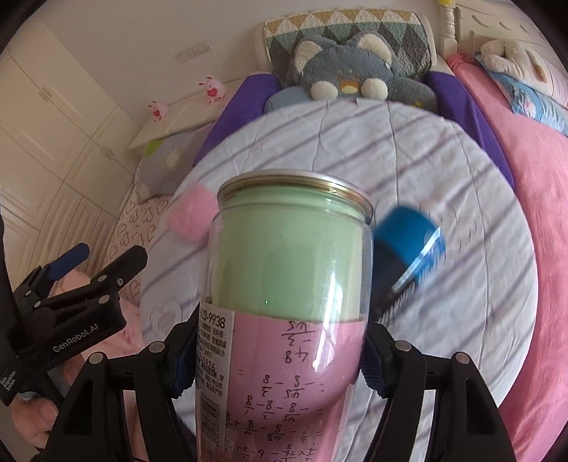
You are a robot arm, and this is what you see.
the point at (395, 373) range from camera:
2.3 inches
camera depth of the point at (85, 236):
47.3 inches
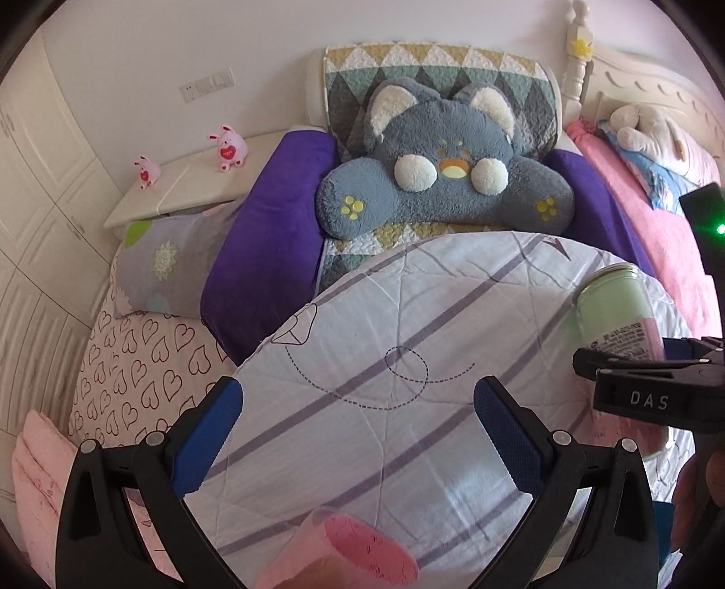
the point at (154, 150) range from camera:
37.0 inches
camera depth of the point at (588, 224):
17.2 inches
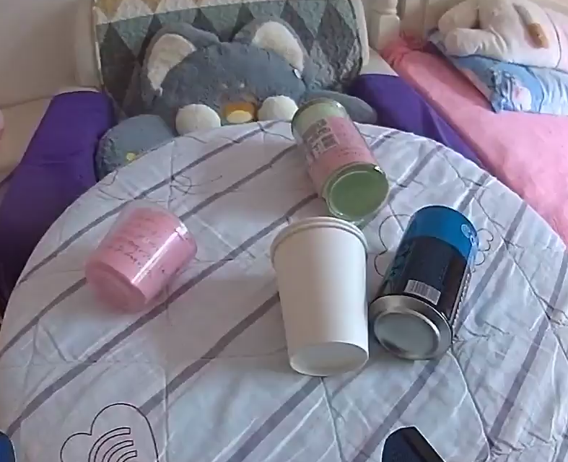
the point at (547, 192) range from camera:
30.0 inches
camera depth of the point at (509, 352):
12.3 inches
